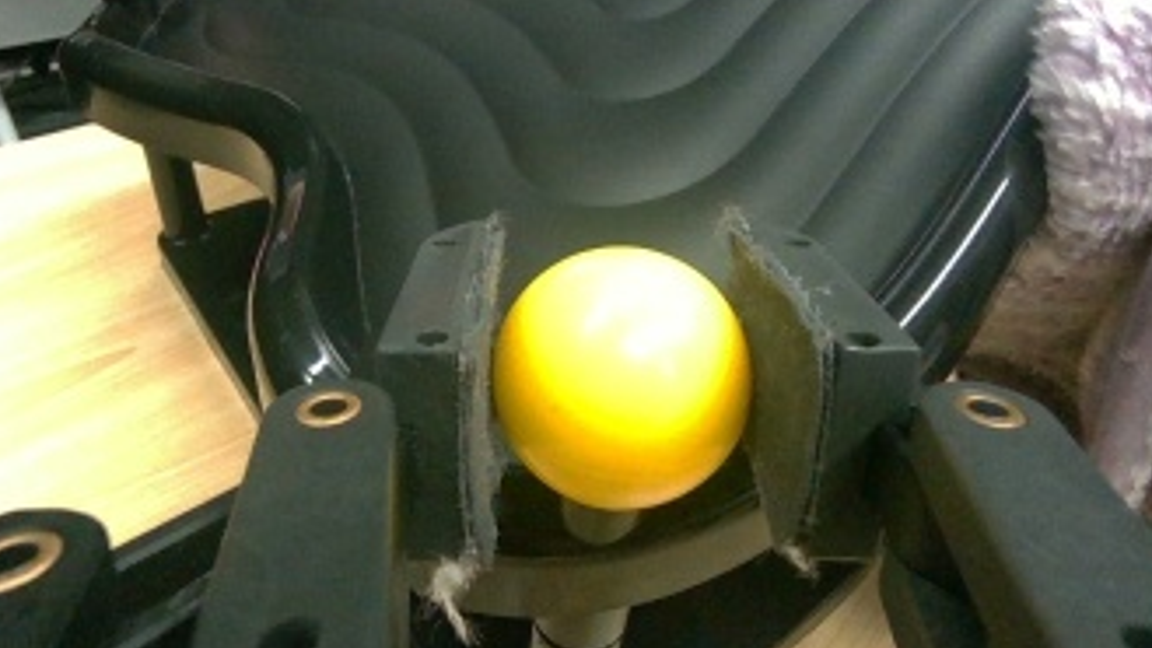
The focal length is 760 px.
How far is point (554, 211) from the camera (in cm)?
16.2
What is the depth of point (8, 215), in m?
0.34
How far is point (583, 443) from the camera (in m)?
0.08
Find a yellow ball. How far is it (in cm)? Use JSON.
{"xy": [621, 348], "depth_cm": 8.2}
